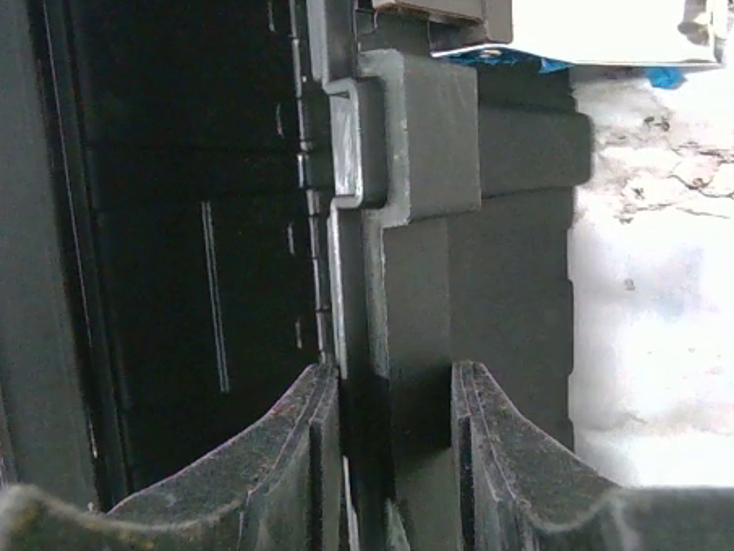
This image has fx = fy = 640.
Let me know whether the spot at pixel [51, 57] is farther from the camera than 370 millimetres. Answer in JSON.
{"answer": false}
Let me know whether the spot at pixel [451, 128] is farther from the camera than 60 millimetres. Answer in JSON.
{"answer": true}
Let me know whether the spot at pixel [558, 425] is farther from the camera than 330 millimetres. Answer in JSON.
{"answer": false}
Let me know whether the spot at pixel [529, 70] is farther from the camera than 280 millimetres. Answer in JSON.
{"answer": false}
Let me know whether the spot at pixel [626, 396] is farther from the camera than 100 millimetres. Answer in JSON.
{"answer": true}
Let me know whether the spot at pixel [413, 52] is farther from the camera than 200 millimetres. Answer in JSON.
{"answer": false}
